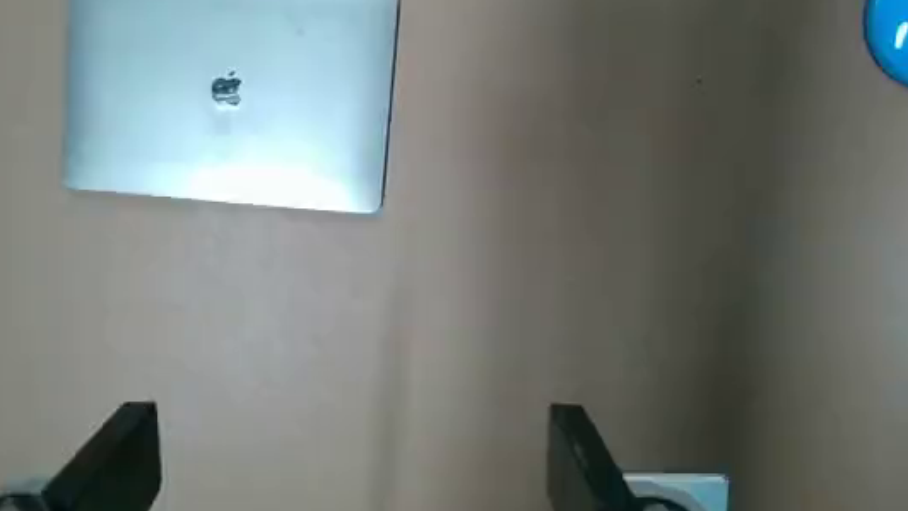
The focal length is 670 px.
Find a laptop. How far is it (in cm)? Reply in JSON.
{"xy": [224, 86], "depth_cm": 62.1}
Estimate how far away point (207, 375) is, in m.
0.649
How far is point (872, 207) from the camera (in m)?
0.637
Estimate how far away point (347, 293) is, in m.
0.644
